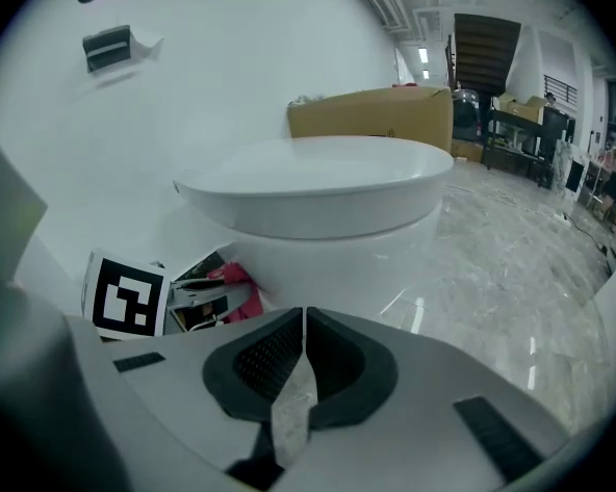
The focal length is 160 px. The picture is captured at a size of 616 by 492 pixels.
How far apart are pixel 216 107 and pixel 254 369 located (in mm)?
814

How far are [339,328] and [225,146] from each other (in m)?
0.770

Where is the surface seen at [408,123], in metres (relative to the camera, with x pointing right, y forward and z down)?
(0.370, 0.420, -0.443)

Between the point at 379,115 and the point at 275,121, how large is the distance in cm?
52.3

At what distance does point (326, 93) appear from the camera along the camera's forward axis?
84.1cm

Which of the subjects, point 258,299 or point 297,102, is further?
point 297,102

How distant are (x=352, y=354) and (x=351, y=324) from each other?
0.066 feet

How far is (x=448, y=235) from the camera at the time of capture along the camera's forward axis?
0.594 metres

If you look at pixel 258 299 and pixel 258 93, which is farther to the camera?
pixel 258 93

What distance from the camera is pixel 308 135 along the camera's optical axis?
708 mm

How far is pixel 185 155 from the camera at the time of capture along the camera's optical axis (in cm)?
45.5

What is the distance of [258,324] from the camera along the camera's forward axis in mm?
84

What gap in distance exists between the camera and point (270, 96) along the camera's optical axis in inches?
23.25

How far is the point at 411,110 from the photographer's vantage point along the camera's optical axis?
386mm

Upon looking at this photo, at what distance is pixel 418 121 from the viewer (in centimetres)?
39.4

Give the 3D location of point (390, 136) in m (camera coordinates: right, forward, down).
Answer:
(0.323, 0.488, -0.420)

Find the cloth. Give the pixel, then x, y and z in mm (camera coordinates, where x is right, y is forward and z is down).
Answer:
[237, 277], at (-100, 213, 45)
